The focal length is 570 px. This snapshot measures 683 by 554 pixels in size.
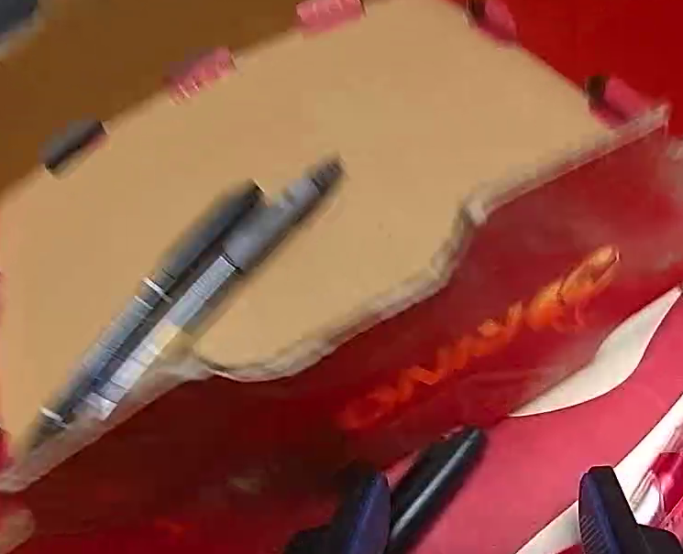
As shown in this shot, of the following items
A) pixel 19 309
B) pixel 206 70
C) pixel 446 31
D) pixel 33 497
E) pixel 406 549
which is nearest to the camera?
pixel 33 497

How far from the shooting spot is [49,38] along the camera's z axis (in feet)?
0.81

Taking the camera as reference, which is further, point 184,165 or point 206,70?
point 206,70

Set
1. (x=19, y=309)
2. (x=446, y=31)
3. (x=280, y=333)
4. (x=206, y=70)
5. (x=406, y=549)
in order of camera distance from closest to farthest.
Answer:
(x=406, y=549) < (x=280, y=333) < (x=19, y=309) < (x=446, y=31) < (x=206, y=70)

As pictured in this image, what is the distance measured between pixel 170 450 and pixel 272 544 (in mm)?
63

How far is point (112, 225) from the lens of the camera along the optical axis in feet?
0.77

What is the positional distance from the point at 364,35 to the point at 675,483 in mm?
254

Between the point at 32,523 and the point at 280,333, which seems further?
the point at 280,333

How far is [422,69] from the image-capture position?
0.813ft

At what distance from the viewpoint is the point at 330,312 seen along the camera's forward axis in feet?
0.58

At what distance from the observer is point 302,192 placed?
0.20 meters

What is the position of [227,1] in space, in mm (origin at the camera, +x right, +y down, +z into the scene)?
(-68, -148, 277)

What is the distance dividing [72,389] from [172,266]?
0.06m

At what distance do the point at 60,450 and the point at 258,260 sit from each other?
13.3 cm

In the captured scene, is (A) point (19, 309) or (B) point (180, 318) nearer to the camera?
(B) point (180, 318)

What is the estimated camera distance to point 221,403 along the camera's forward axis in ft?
0.24

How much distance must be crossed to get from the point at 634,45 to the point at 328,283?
138mm

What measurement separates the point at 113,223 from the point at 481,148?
0.16 meters

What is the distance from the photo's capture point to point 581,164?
0.07m

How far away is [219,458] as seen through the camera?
0.270 feet

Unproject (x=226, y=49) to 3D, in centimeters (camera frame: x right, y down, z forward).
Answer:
(-7.0, -12.7, 29.8)

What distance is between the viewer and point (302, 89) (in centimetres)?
25.9

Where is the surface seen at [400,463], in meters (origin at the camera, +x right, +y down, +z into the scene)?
(0.014, 0.046, 0.134)
